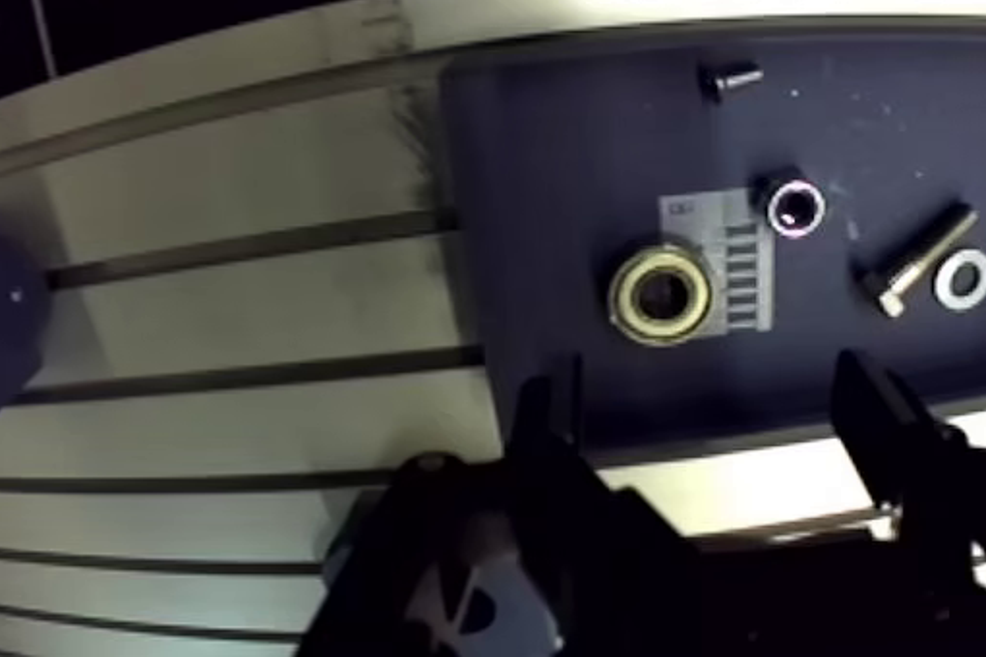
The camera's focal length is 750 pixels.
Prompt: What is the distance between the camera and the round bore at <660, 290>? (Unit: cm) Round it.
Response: around 24 cm

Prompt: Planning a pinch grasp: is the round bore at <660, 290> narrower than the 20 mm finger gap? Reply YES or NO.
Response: NO

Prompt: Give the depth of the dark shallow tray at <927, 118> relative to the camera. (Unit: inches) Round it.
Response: around 8 in

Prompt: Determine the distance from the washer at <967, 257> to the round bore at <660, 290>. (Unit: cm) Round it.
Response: around 11 cm

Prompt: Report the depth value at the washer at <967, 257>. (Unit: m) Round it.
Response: around 0.23 m

